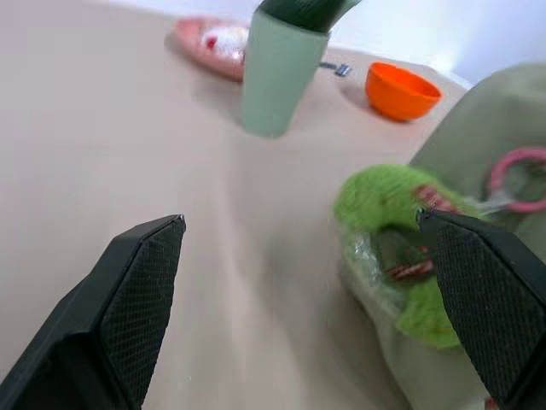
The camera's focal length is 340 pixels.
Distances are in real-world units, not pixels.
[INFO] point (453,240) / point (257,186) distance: 20.3 cm.
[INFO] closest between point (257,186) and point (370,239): Point (370,239).
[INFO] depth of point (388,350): 16.8 cm.
